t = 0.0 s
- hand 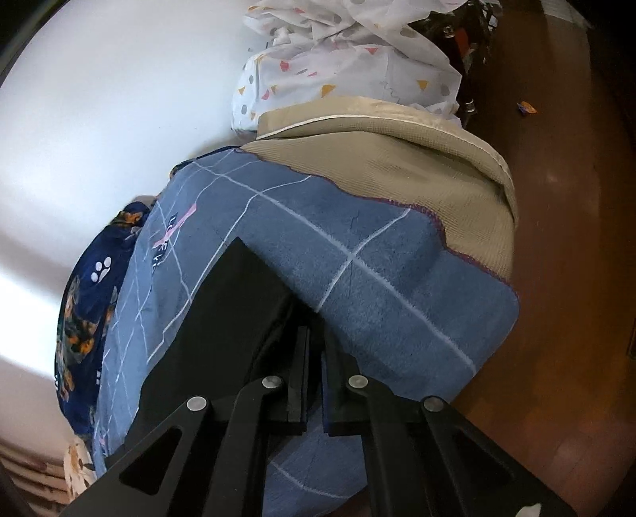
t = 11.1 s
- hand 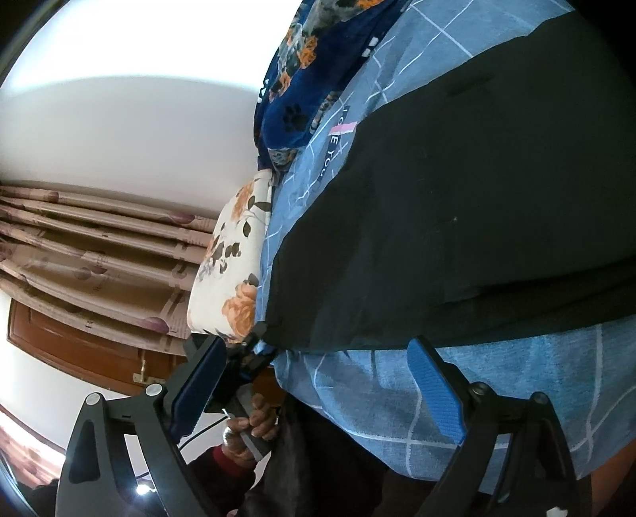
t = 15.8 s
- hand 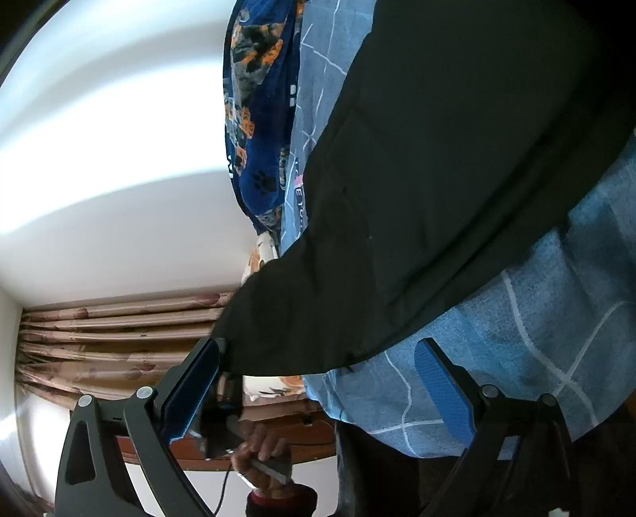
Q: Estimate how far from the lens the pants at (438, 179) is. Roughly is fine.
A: 95 mm
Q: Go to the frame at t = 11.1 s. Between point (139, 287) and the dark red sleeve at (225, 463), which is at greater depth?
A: point (139, 287)
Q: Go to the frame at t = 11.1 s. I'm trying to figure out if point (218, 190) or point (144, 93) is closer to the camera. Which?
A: point (144, 93)
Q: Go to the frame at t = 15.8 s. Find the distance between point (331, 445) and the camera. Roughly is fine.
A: 1042 mm
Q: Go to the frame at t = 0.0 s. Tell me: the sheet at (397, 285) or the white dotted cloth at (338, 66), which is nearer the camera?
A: the sheet
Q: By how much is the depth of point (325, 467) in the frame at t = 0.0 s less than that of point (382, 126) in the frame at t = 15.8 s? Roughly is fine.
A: 26 mm
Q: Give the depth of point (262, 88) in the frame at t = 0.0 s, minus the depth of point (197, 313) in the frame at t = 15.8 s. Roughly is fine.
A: -724 mm
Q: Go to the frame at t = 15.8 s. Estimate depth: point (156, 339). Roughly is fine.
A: 1057 mm
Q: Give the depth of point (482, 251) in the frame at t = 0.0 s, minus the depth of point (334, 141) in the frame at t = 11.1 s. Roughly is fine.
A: -198 mm
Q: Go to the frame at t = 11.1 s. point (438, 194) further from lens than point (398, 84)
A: no
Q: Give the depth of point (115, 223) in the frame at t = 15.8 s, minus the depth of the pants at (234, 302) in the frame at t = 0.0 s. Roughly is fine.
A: 606 mm
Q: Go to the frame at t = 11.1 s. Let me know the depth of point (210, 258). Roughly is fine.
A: 892 mm
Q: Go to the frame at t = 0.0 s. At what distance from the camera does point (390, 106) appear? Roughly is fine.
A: 273 mm
